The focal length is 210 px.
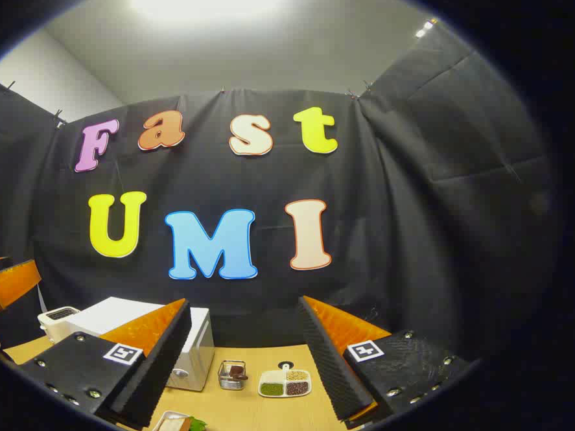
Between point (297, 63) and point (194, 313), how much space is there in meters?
2.250

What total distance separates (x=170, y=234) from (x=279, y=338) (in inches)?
25.24

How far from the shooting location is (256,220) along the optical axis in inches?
29.94

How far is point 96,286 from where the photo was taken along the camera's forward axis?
0.540 meters

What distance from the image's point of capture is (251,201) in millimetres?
769

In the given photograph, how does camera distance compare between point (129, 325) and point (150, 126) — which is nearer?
point (129, 325)

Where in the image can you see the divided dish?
(285, 383)

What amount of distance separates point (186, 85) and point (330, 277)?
232.1 cm

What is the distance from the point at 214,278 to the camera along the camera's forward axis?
2.264ft

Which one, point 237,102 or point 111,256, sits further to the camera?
point 237,102

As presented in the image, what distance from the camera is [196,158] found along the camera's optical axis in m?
0.745

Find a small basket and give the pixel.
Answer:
(232, 376)

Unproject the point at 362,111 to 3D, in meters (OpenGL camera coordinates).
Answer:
(0.430, 0.601, -0.910)

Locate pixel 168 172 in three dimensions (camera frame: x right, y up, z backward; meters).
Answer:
(-0.469, 0.202, -0.708)

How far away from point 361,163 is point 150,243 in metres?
0.966

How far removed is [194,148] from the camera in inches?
29.51

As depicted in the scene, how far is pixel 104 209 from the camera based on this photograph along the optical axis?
598mm

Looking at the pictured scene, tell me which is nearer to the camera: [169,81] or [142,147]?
[142,147]

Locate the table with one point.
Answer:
(267, 411)

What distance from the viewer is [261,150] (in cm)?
81.2
